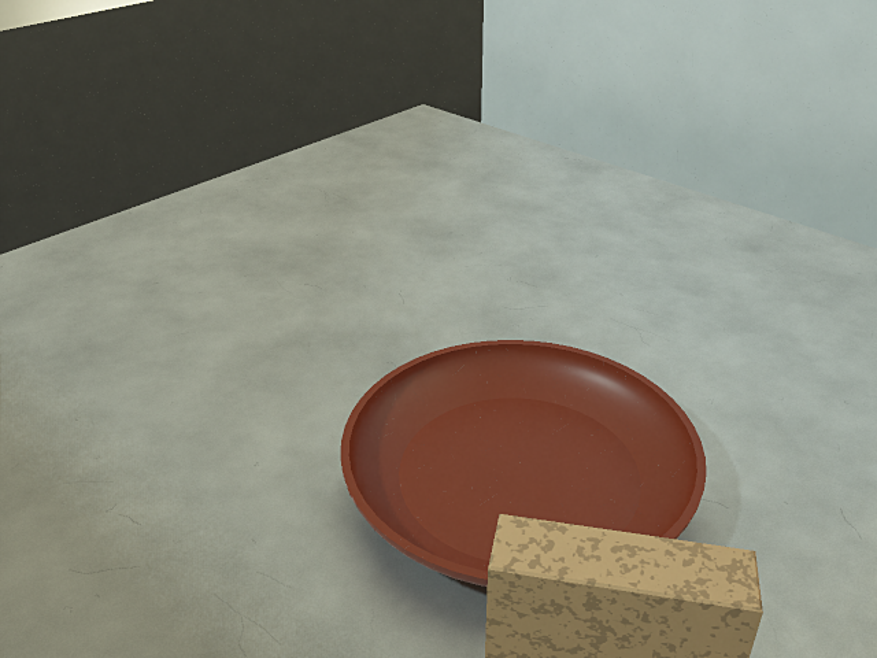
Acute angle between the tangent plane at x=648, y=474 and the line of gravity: 67°
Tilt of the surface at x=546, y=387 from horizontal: 26°
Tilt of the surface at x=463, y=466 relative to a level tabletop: 0°
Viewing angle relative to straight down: 57°
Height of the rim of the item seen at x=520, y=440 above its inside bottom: 0.9 inches
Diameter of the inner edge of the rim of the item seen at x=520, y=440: 7.2 inches
